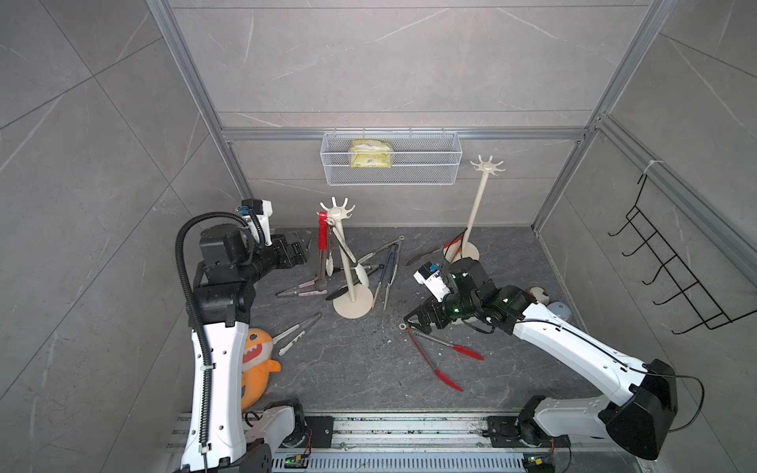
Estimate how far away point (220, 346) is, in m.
0.407
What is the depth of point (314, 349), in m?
0.902
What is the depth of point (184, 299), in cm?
41.3
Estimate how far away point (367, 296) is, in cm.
101.2
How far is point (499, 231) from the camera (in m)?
1.225
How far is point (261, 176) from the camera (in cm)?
108.1
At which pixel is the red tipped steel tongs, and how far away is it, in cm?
(466, 351), 90.9 cm
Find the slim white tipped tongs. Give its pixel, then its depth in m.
(276, 339), 0.906 m
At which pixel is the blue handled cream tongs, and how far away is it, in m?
(394, 257), 1.119 m
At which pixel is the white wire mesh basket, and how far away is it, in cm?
(434, 160), 90.6 cm
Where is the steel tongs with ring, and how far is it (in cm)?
(400, 238), 117.6 cm
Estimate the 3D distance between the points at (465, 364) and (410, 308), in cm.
24.3
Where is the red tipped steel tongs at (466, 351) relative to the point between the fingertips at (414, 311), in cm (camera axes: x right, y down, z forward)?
18.0, 16.1, 16.3
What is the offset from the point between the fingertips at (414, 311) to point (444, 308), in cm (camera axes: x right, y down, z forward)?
5.8, -2.6, -9.2
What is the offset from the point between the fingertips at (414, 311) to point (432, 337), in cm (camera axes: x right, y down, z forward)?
7.2, 11.7, 16.2
